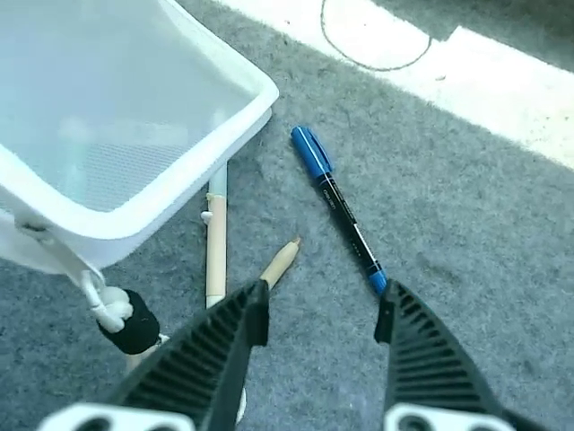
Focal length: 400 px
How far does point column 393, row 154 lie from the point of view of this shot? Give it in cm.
It's about 30.0 cm away.
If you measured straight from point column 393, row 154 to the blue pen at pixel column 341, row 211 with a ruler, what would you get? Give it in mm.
Estimated: 65 mm.
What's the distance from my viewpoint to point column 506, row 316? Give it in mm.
About 273 mm.
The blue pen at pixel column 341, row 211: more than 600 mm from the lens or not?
No
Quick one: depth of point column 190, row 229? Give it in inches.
Approximately 10.5 in.
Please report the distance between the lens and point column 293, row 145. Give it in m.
Close to 0.293 m.
